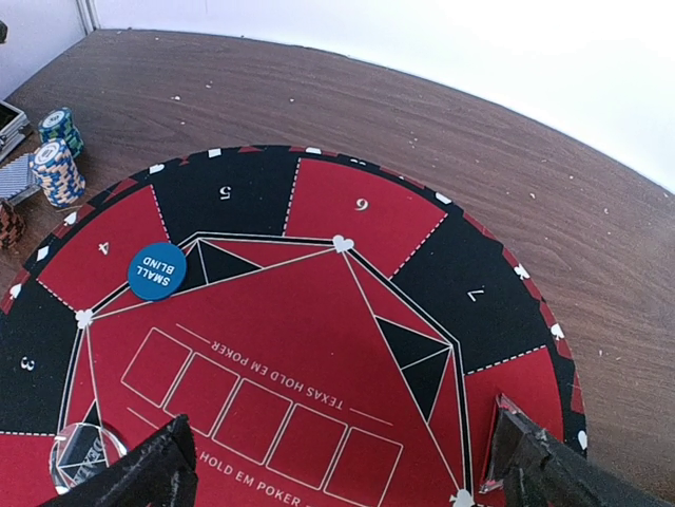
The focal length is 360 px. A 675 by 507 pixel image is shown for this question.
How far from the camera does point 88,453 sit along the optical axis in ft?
0.53

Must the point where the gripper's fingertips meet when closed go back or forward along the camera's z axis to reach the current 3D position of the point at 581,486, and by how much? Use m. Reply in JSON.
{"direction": "back", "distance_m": 0.041}

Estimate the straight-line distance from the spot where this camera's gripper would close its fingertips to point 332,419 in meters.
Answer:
0.12

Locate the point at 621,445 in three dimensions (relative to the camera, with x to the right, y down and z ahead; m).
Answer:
(0.228, 0.159, 0.200)

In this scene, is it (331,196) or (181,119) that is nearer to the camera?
(331,196)

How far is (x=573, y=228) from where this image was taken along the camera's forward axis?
319mm

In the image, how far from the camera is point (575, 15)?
31.3cm

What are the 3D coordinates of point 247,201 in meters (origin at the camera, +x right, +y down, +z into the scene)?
(-0.079, -0.041, 0.288)

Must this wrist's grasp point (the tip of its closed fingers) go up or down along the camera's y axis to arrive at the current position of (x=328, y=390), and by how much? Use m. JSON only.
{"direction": "down", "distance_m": 0.033}

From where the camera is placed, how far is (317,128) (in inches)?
13.84

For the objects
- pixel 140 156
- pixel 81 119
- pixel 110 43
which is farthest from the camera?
pixel 110 43

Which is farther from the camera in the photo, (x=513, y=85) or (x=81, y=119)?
(x=513, y=85)

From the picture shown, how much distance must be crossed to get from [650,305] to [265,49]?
1.891ft

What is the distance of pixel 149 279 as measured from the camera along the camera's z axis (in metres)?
0.24

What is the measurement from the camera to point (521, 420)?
3.21 inches

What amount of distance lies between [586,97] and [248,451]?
1.820ft

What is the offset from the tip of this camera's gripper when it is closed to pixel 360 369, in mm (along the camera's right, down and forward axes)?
(10, 22, 132)

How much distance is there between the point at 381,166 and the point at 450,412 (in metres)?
0.22

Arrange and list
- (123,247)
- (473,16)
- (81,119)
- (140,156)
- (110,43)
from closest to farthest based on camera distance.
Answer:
(123,247) → (140,156) → (81,119) → (473,16) → (110,43)

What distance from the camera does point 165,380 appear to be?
0.20 metres

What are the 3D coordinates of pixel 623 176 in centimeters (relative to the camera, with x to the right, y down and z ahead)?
(39.7, -10.4, 39.1)

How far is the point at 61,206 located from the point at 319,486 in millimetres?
325

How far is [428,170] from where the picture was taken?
0.34 metres

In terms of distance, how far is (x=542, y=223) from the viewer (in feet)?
1.04

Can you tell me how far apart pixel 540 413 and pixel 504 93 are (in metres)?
0.41

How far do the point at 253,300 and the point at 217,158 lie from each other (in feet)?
0.49
